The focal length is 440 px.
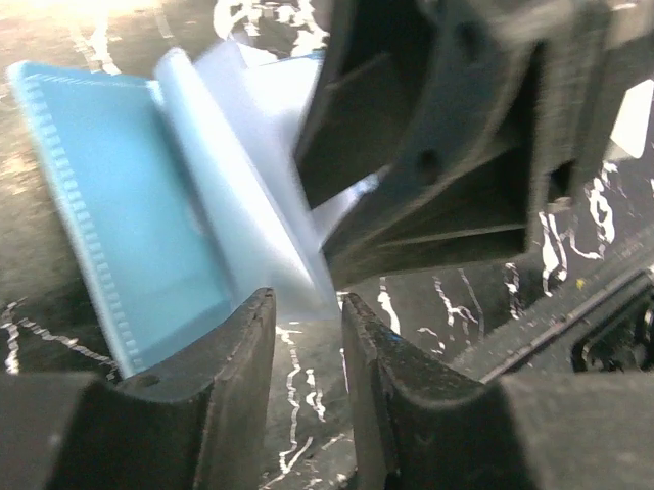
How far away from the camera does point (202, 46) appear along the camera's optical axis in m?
0.187

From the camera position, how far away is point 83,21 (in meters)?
0.164

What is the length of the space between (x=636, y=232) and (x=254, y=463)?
0.402 metres

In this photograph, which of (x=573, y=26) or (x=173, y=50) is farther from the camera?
(x=173, y=50)

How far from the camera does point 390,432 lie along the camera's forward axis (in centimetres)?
5.6

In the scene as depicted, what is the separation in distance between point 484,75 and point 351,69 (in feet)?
0.209

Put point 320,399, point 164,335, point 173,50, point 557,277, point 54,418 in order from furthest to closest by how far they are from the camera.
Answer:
point 557,277 → point 320,399 → point 173,50 → point 164,335 → point 54,418

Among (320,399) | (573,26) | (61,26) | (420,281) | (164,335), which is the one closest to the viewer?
(573,26)

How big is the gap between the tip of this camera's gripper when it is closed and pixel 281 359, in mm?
68

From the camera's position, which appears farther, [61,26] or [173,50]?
[173,50]

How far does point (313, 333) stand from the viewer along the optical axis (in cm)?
21.4

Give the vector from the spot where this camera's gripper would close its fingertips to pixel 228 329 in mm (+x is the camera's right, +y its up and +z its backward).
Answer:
(-17, -1, 43)

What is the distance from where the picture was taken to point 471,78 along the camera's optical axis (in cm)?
8.6

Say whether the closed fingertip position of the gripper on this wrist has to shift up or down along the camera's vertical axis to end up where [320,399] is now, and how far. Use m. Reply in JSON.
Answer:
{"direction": "down", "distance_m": 0.057}

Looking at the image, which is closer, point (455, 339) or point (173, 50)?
point (173, 50)

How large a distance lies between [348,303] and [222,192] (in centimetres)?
5.4

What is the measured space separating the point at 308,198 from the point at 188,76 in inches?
2.43

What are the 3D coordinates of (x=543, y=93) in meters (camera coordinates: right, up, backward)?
(0.042, 0.030, -0.088)

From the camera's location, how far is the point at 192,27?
18.6 cm

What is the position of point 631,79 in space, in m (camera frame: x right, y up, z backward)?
(0.068, 0.037, -0.100)

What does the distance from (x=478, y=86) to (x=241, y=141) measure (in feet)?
0.257

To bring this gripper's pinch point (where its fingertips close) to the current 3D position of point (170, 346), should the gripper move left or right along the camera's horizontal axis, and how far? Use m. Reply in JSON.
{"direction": "left", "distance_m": 0.043}

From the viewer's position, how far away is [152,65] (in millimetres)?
177

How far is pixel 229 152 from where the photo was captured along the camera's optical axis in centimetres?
13.8

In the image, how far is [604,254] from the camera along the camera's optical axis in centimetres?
35.2

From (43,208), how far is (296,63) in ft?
0.382

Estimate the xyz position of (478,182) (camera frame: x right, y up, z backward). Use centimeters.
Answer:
(4.5, 1.9, -13.4)
